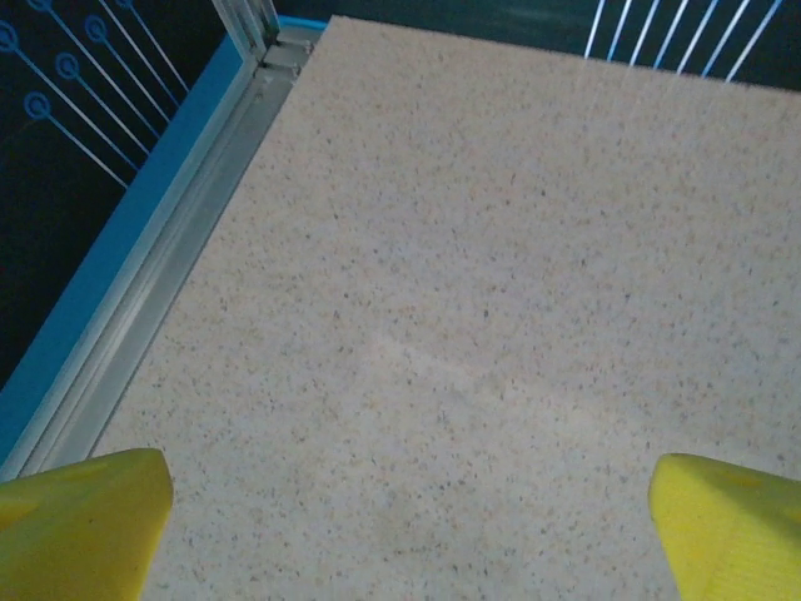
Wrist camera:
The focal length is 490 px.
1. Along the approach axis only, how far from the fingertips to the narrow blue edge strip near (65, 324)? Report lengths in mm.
261 mm forward.
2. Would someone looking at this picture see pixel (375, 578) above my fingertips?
No.
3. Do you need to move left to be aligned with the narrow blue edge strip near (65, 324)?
yes
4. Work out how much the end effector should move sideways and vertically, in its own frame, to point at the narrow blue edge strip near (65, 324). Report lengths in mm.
273 mm left, 120 mm down.
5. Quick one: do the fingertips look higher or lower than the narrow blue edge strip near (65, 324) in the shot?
Lower.
